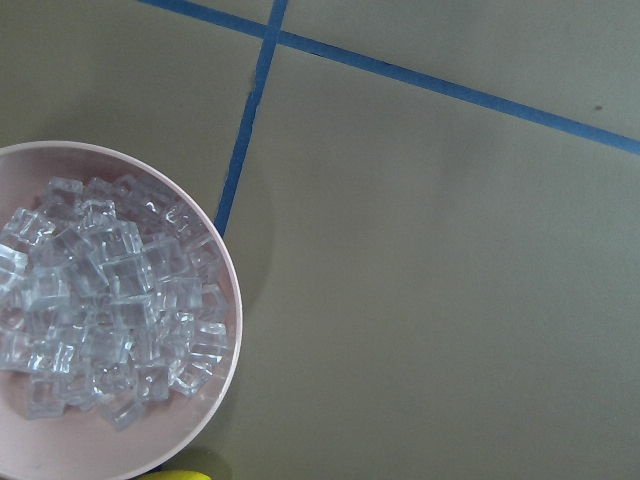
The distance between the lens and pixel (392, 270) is 36.8 centimeters.
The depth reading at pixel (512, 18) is 35.6 centimeters.
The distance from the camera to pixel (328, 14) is 34.9 centimeters.
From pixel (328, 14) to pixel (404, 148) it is 11.6 centimeters.
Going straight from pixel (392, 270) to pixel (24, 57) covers 32.0 centimeters.
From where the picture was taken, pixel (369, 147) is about 35.9 centimeters away.
